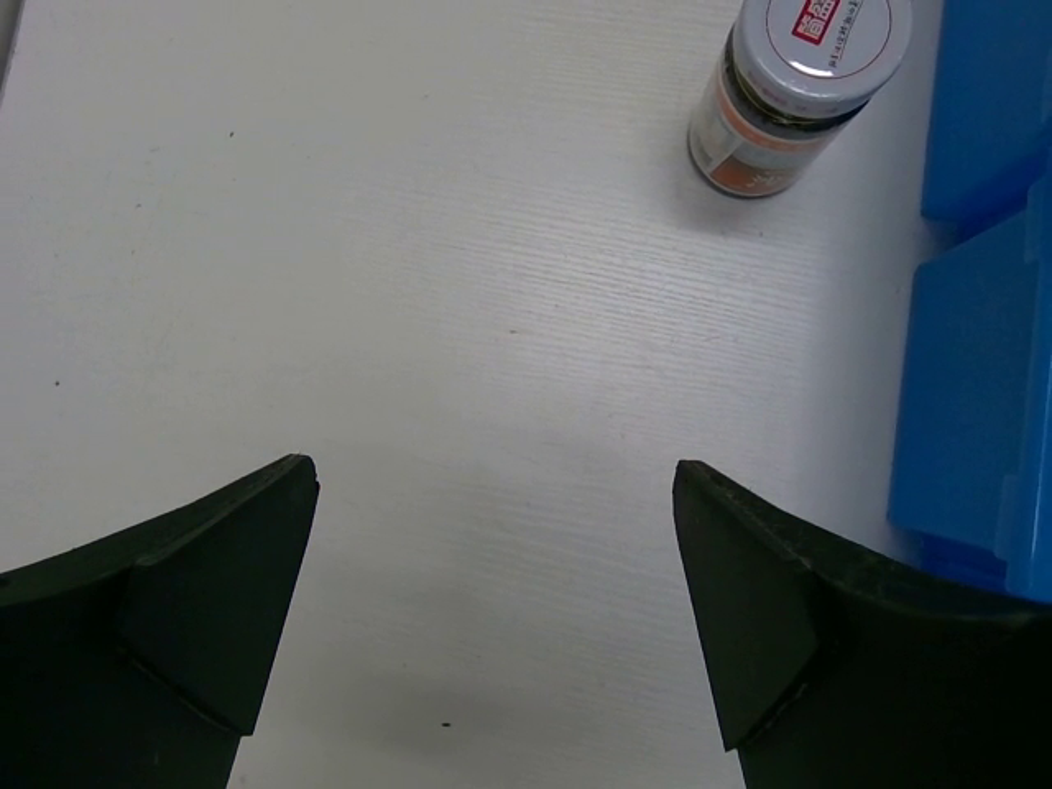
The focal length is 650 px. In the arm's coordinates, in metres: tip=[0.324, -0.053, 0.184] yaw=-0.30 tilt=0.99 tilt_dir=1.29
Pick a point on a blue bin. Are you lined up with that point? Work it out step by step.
Blue bin: at (992, 106)
Spot straight below the gripper: (512, 470)
Error right in the picture ≈ 0.203 m
Error up in the picture ≈ 0.154 m
Picture right, in the arm's axes = (cos(yaw), sin(yaw)) = (cos(-0.30), sin(-0.30)) = (0.955, -0.296)
Picture up, in the arm's axes = (-sin(yaw), cos(yaw)) = (0.296, 0.955)
Move = error right × picture right + error up × picture up = 0.203 × (0.955, -0.296) + 0.154 × (0.296, 0.955) = (0.239, 0.087) m
New position = tip + move = (0.324, -0.053) + (0.239, 0.087) = (0.563, 0.034) m
Distance to move = √(0.239² + 0.087²) = 0.254 m
Lined up (within 0.02 m)? 0.254 ≥ 0.02, so no
